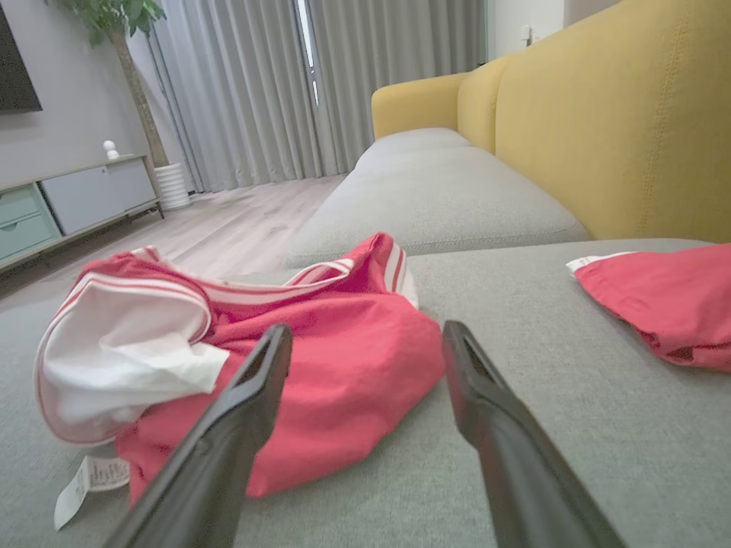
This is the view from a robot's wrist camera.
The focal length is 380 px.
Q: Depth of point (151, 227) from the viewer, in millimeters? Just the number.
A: 2763
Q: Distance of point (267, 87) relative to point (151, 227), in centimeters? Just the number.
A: 172.7
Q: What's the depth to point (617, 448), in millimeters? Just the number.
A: 191
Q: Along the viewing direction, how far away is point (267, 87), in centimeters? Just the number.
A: 356.2
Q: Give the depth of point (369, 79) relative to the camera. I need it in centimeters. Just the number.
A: 346.2
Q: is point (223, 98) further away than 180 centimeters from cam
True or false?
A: True.
